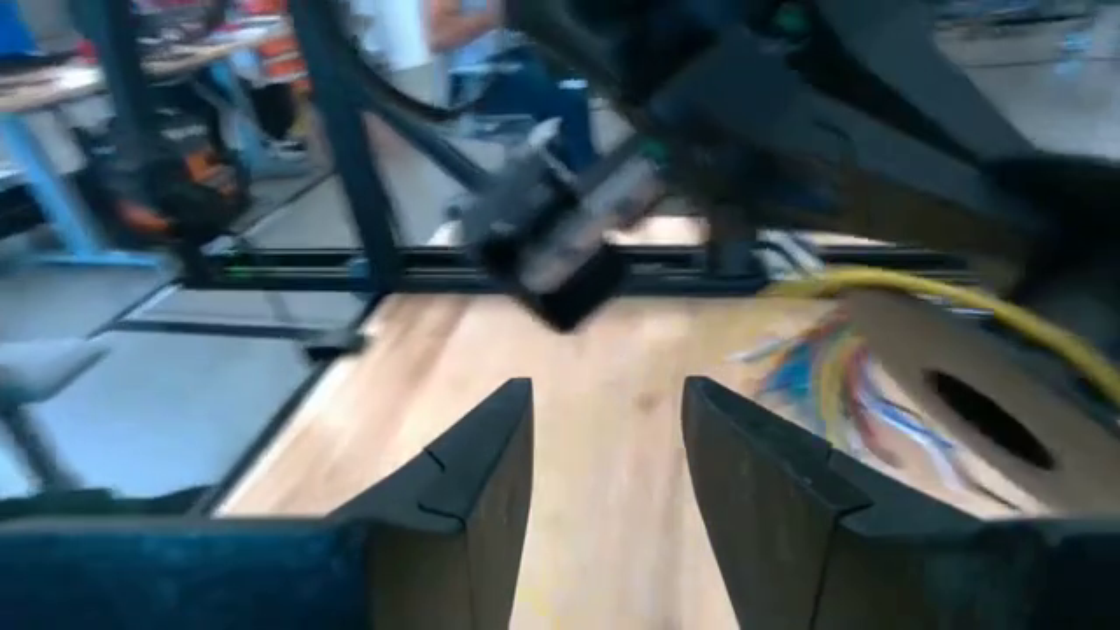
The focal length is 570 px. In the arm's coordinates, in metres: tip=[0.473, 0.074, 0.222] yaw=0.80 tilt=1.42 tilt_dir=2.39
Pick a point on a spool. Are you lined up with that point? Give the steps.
Spool: at (1017, 420)
Going straight down, the gripper lands: below the picture
Offset right in the picture ≈ 0.072 m
Offset up in the picture ≈ -0.007 m, ignoring height (the point only appears above the landing spot because of the viewpoint)
Picture right, in the arm's axes = (cos(yaw), sin(yaw)) = (cos(0.80), sin(0.80)) = (0.697, 0.717)
Picture up, in the arm's axes = (-sin(yaw), cos(yaw)) = (-0.717, 0.697)
Move = offset right × picture right + offset up × picture up = 0.072 × (0.697, 0.717) + (-0.007) × (-0.717, 0.697) = (0.055, 0.047) m
Goal = tip + move = (0.473, 0.074) + (0.055, 0.047) = (0.528, 0.121) m
Length of the move = √(0.055² + 0.047²) = 0.072 m
Lined up (within 0.02 m)? 0.072 ≥ 0.02, so no
